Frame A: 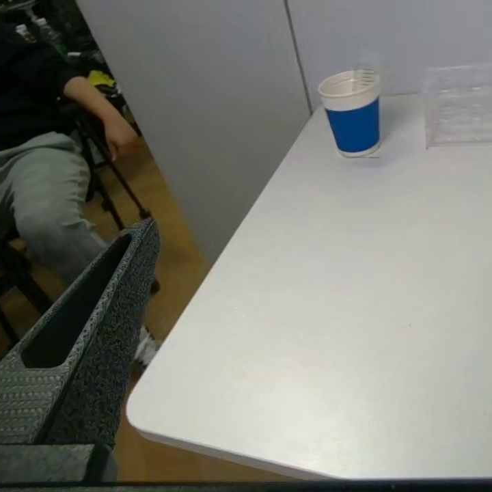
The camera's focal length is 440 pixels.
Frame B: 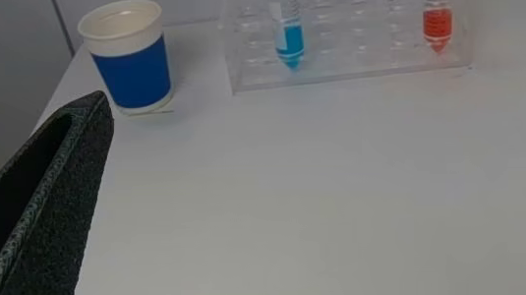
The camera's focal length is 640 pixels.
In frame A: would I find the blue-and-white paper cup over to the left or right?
Right
